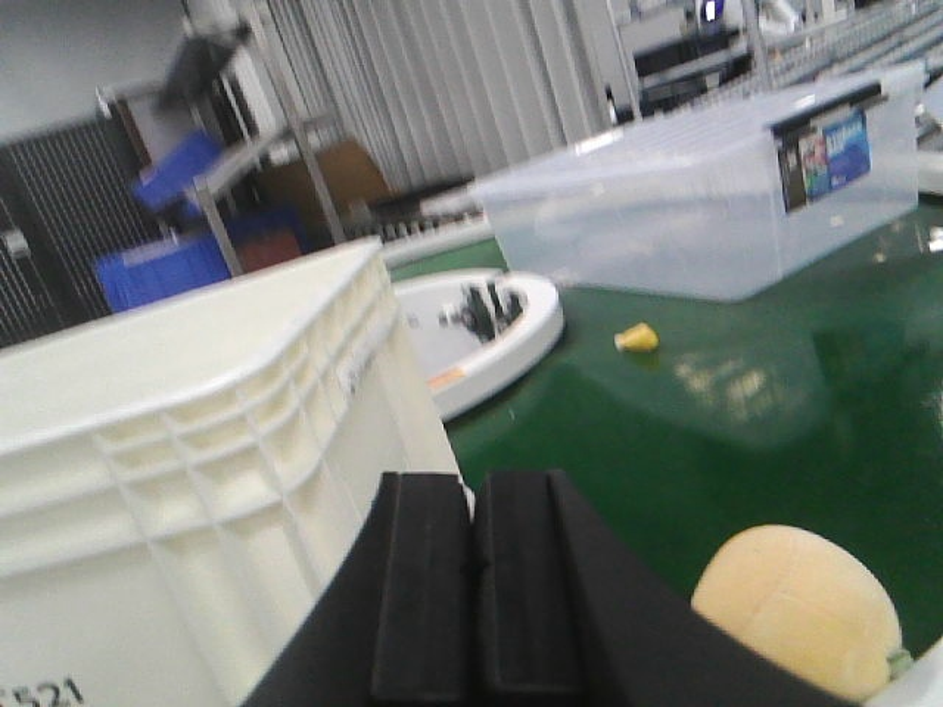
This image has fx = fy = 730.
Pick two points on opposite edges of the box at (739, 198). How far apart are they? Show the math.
Actual span ≈ 61.1 cm
Edge pixels: (503, 251), (916, 160)
Span in the image = √((916 - 503)² + (251 - 160)²) = 423 px
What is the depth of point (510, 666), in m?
0.079
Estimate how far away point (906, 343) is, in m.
0.601
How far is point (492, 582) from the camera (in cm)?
9.2
